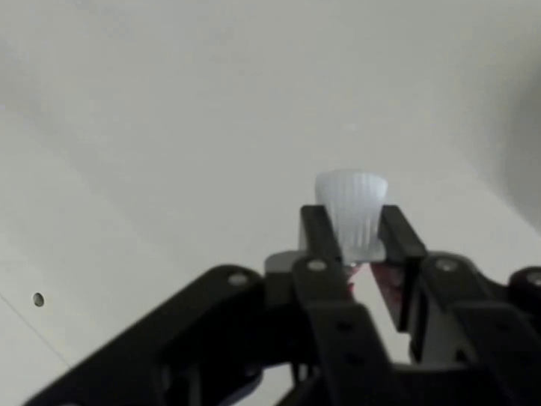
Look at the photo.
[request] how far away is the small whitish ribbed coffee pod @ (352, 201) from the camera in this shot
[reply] 164 mm.
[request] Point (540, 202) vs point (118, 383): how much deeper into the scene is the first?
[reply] 291 mm.
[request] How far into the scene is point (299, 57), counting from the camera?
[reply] 409 mm.
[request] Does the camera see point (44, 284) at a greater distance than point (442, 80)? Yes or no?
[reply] Yes.
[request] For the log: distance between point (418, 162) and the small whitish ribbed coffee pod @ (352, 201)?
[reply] 249 mm.
